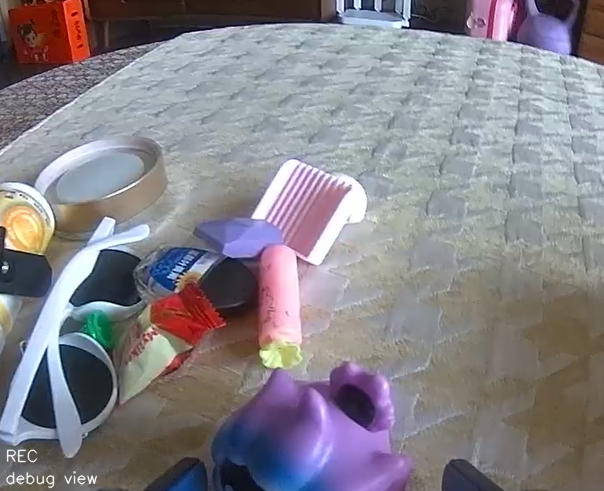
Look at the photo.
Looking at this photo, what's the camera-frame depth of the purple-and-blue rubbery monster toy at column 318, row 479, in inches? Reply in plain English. The depth is 4.5 inches.
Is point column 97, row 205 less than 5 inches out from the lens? no
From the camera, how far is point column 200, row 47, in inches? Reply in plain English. 21.1 inches from the camera.
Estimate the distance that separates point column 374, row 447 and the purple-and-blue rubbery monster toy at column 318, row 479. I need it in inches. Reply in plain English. They're about 0.7 inches apart.
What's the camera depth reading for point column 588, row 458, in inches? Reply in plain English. Looks like 6.3 inches.
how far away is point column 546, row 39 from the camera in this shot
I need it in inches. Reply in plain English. Depth: 55.3 inches.
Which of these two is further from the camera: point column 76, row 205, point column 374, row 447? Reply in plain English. Looks like point column 76, row 205.
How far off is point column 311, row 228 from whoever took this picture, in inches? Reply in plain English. The camera is 9.7 inches from point column 311, row 228.
